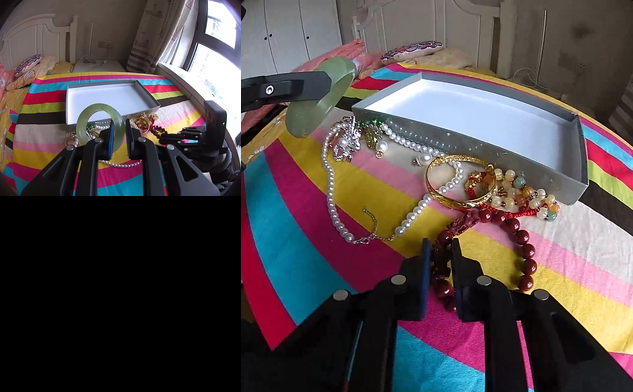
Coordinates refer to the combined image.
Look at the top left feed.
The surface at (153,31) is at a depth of 661 millimetres.
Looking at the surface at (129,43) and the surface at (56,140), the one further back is the surface at (129,43).
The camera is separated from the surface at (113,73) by 484 millimetres.
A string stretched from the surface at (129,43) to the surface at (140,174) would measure 1226 millimetres.
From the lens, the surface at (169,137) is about 178 millimetres away.
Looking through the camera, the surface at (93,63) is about 915 millimetres away.
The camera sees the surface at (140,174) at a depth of 152 millimetres.
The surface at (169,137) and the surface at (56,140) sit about 269 millimetres from each other.
